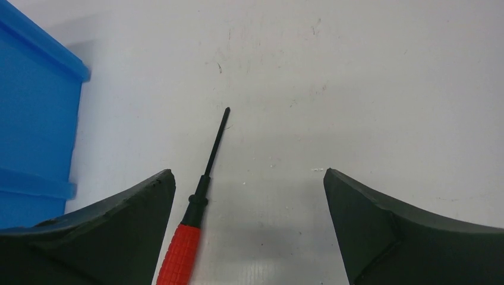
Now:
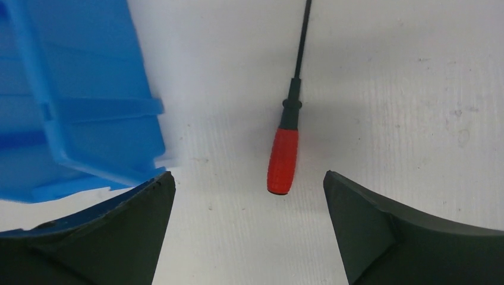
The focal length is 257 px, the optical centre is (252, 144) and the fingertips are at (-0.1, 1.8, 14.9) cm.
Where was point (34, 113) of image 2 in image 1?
out of view
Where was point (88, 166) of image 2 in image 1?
out of view
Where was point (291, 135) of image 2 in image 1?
[192, 232]
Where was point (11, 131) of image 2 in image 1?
out of view
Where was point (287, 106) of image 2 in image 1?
[193, 201]
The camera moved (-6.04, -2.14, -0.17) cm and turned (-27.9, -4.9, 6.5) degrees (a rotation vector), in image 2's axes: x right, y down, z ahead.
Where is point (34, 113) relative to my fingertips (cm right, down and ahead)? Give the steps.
In image 1: out of view, so can't triangulate
Depth ≈ 27.1 cm
Right of the camera ≈ -23.4 cm
Down from the camera ≈ -3.4 cm
From the fingertips = (right, down, depth) - fingertips = (-23.4, -3.4, 27.1) - (-0.1, 1.8, 14.9) = (-23.3, -5.2, 12.2) cm
Between the fingers? no
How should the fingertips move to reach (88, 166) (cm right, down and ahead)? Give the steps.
In image 1: out of view, so can't triangulate
Depth ≈ 17.6 cm
Right of the camera ≈ -11.4 cm
Down from the camera ≈ 1.5 cm
From the fingertips = (right, down, depth) - fingertips = (-11.4, 1.5, 17.6) - (-0.1, 1.8, 14.9) = (-11.3, -0.3, 2.7) cm
Between the fingers? no
